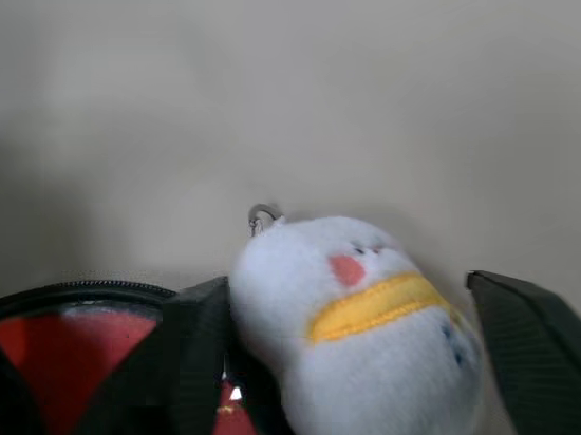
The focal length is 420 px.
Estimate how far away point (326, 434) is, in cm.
8.5
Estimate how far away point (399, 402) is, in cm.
8.2
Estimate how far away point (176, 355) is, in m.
0.069
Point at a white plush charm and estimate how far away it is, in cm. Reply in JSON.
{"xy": [372, 358], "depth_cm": 8.6}
